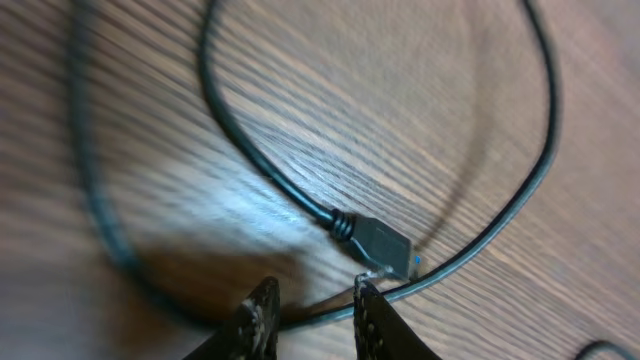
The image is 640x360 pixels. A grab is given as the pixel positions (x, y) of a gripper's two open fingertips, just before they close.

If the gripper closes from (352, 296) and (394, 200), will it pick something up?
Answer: Yes

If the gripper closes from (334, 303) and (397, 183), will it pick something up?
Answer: Yes

